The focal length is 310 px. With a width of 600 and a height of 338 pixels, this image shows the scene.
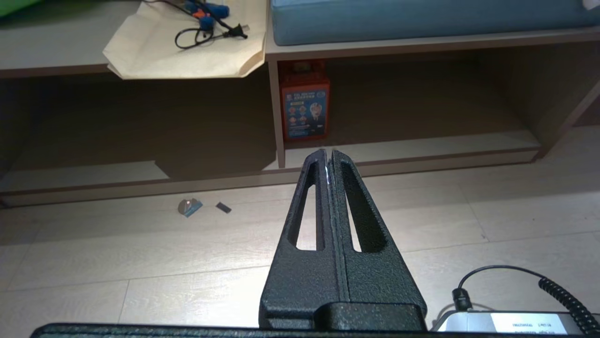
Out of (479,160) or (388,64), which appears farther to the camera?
(388,64)

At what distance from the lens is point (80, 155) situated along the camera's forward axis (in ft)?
2.928

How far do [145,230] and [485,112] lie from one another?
1108 mm

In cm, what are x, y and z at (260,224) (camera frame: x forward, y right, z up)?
(83.4, -11.3, -14.3)

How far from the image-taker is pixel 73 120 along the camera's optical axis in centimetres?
98.8

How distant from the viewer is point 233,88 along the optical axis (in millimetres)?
1085

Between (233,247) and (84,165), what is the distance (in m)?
0.507

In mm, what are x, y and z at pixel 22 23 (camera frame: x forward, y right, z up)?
(673, -622, 329)

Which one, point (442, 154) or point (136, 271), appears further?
point (442, 154)

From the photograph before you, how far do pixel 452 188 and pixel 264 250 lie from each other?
58.0cm

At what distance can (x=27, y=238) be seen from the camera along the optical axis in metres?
0.803

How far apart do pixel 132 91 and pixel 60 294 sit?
68.5 centimetres

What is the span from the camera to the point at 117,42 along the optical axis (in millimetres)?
572

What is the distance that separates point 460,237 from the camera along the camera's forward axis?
0.807m

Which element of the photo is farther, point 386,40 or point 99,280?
point 99,280

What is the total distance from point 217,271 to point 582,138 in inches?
49.37

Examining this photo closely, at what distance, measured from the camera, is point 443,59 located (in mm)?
1196

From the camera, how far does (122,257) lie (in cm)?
77.0

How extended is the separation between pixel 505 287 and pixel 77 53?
106.9 centimetres

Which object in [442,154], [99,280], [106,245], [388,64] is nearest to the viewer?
[99,280]

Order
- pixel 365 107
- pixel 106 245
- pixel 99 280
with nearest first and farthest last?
pixel 99 280, pixel 106 245, pixel 365 107

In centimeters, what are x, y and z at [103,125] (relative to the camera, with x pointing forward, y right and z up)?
(97.6, -64.1, 15.0)

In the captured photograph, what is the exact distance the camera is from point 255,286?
724mm
